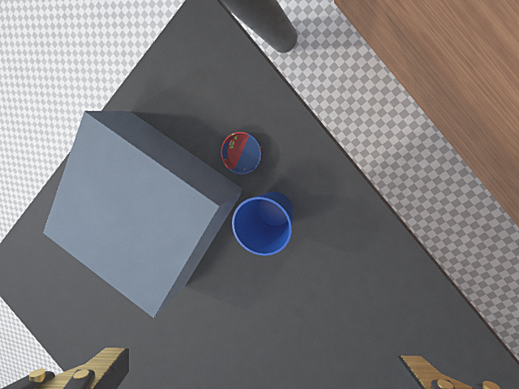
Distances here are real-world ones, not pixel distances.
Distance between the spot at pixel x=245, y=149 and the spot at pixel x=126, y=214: 20.4 cm
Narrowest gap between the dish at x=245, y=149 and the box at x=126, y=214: 2.1 cm
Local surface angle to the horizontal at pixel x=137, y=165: 0 degrees
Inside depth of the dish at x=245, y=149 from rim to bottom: 1.6 cm
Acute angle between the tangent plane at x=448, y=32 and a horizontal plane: 90 degrees
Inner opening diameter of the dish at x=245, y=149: 6.1 cm
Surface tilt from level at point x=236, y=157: 0 degrees
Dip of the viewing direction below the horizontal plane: 68 degrees
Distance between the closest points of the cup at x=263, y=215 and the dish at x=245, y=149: 3.9 cm
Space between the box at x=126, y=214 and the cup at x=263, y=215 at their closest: 1.9 cm
